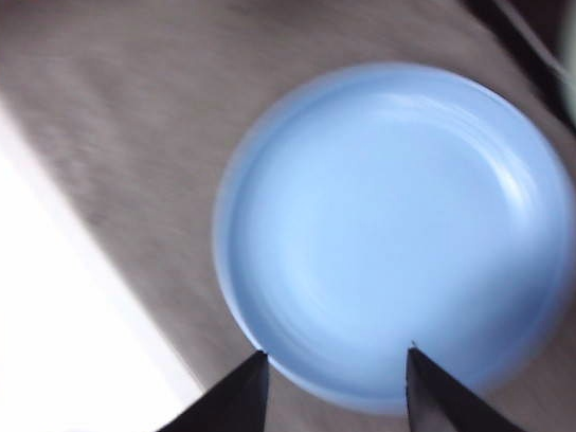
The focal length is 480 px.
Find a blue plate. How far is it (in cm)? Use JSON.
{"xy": [395, 213], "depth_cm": 29.2}
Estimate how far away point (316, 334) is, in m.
0.281
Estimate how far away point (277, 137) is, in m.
0.278
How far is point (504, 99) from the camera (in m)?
0.303
